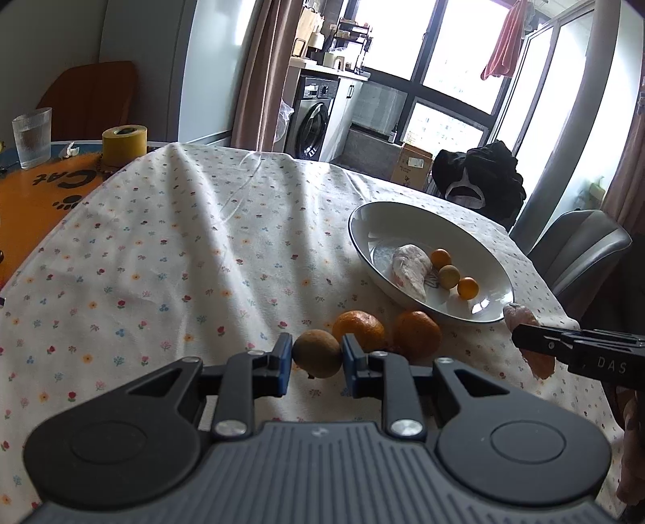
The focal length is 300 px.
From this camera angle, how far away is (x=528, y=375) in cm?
24.8

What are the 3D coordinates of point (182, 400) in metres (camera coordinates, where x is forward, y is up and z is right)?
(0.067, -0.035, -0.036)

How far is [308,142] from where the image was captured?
190.5cm

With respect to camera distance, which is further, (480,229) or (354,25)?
(354,25)

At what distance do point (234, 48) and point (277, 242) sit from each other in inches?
39.11

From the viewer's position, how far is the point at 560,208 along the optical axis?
102.8cm

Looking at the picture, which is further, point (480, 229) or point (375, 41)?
point (375, 41)

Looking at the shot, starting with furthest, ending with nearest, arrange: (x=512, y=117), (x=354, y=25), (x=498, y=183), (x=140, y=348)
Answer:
(x=354, y=25), (x=512, y=117), (x=498, y=183), (x=140, y=348)

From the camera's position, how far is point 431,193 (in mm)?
1299

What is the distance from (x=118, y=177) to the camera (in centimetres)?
32.2

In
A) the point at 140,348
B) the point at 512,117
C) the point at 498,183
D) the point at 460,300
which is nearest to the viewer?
the point at 140,348

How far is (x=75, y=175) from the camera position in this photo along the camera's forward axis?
34.0 centimetres

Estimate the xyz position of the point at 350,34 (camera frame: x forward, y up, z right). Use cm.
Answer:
(215.9, 218.4, 30.0)

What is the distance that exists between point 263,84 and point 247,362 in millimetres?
1249

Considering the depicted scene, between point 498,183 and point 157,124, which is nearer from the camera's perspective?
point 157,124

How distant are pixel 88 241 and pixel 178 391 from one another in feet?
0.878

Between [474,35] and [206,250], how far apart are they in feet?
9.820

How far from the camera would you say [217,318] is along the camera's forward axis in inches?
8.62

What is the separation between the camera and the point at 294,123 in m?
1.600

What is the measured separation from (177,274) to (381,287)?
0.185m

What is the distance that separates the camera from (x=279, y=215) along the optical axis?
0.356m

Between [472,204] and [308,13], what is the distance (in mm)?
1345

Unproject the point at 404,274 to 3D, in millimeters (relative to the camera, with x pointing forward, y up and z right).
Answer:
(286, -6, 85)
